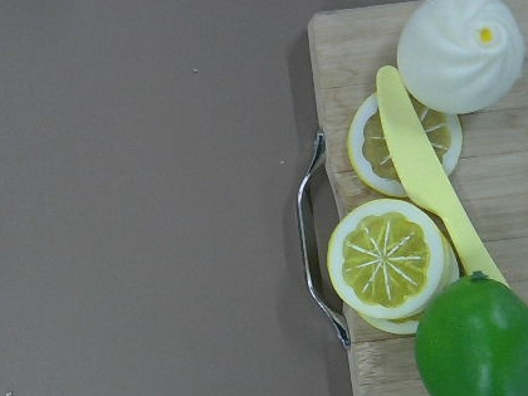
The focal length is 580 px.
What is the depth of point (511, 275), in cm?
30.2
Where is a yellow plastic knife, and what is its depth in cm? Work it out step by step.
Location: (430, 172)
Opposite edges: (407, 196), (446, 176)
Span in pixels = sqrt((446 - 407)**2 + (196 - 176)**2) = 44 px
True span ~ 2.2 cm
Depth = focal length * true span / span in pixels = 580 * 2.2 / 44 = 29.0 cm
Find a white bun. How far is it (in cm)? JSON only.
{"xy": [460, 48], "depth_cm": 26.6}
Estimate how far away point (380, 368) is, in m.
0.301
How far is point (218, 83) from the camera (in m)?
0.319
